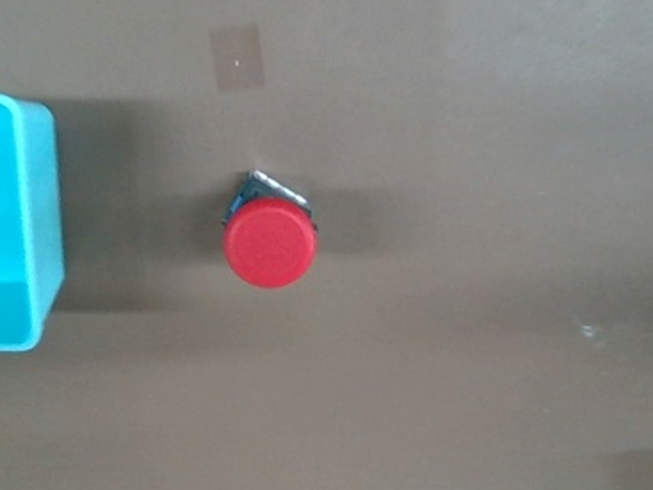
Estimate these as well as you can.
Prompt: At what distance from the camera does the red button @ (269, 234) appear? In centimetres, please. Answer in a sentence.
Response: The distance from the camera to the red button @ (269, 234) is 28.6 centimetres.

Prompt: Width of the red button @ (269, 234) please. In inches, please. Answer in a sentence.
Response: The true width of the red button @ (269, 234) is 1.5 inches.

